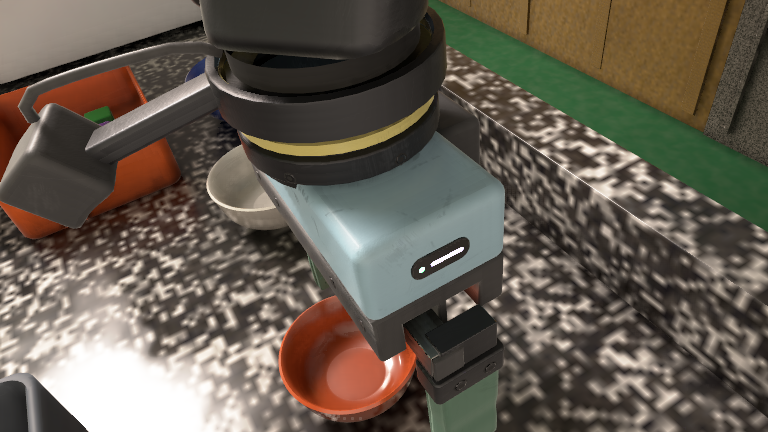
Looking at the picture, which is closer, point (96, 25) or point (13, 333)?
point (13, 333)

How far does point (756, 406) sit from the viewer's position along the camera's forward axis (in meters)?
0.257

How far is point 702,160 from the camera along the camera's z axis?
175.6 cm

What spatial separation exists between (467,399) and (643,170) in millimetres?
185

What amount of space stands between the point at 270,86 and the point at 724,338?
0.235 meters

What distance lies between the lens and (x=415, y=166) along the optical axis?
0.161 metres

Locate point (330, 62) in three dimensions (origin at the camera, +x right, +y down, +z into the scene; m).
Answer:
(-0.019, -0.055, 0.201)

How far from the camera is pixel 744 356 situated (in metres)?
0.250

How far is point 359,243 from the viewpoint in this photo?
0.462ft

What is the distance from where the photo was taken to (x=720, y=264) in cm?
24.8

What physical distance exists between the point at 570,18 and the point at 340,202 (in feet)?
7.453

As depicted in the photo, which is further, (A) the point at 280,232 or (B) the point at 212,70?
(A) the point at 280,232

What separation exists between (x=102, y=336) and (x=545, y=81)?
2130mm

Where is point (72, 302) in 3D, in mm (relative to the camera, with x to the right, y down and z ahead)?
(-202, 56, 361)

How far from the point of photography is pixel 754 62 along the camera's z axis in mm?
1595

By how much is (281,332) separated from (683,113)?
1.948 meters

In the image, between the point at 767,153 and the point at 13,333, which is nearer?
the point at 13,333

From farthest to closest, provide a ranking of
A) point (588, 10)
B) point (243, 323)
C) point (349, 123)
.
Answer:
point (588, 10)
point (243, 323)
point (349, 123)

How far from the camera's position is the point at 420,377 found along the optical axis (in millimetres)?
172

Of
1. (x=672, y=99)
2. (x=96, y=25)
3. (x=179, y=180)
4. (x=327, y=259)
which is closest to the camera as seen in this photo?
(x=327, y=259)

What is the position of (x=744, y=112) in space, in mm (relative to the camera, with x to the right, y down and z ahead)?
(1092, -314, 1689)

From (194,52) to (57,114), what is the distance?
4.3 centimetres

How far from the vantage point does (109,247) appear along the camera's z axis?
1.302ft
